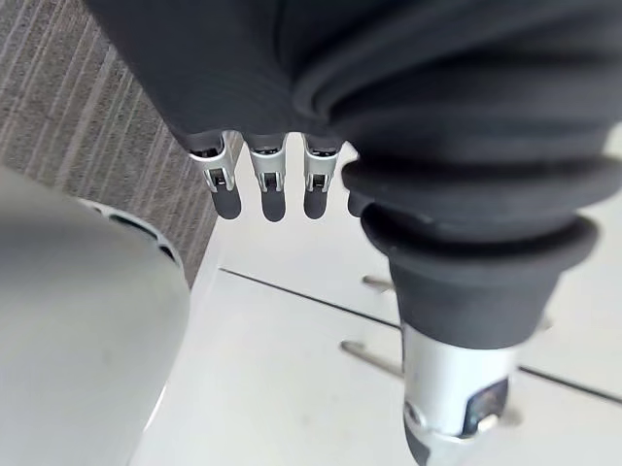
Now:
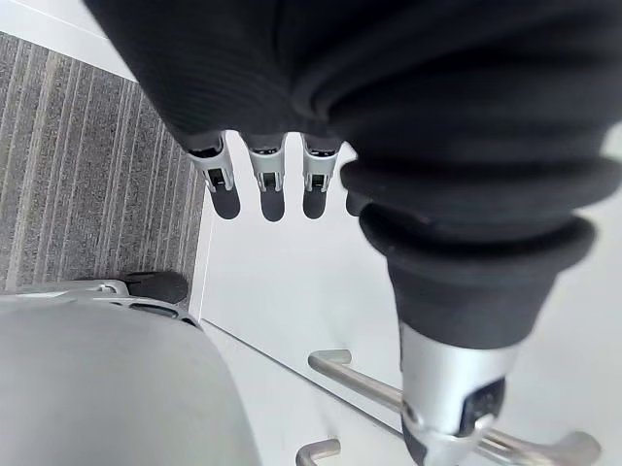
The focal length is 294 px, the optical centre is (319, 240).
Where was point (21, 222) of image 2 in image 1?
[74, 144]
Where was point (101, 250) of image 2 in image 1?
[139, 188]
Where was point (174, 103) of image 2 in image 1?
on the gripper
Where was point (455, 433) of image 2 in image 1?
on the gripper
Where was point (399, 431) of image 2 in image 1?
hidden
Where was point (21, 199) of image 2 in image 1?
[79, 122]
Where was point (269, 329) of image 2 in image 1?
[304, 276]
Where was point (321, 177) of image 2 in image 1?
on the gripper
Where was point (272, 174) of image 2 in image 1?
on the gripper
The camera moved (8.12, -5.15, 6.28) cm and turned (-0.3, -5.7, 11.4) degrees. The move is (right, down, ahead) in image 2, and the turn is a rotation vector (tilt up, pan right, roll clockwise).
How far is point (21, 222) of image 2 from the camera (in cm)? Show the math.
Match in image 1: (74, 144)
Lens distortion: small
With the camera's turn undone = (74, 144) rotated by (0.3, 5.7, -11.4) degrees = (107, 193)
Parallax in x = 107 - 21 = 86 px
Pixels from centre = 107 - 319 = -212 px
Depth = (focal length * move right - pixels from centre * move ahead) / parallax = (294 * 8.12 - (-212) * 6.28) / 86 = (2387.28 - (-1331.36)) / 86 = 3718.64 / 86 = 43.2 cm
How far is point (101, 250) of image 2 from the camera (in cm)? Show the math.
Match in image 1: (139, 188)
Lens distortion: small
With the camera's turn undone = (139, 188) rotated by (0.3, 5.7, -11.4) degrees = (170, 221)
Parallax in x = 170 - 101 = 69 px
Pixels from centre = 170 - 319 = -149 px
Depth = (focal length * move right - pixels from centre * move ahead) / parallax = (294 * 8.12 - (-149) * 6.28) / 69 = (2387.28 - (-935.72)) / 69 = 3323 / 69 = 48.2 cm
